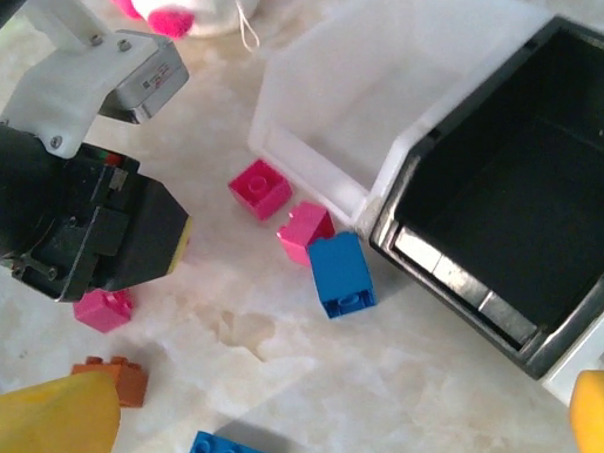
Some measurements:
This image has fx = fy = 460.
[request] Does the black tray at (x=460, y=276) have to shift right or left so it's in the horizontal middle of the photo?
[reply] left
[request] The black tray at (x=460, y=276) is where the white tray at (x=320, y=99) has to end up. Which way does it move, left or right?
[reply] right
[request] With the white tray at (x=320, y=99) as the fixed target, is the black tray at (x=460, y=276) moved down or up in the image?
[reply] up
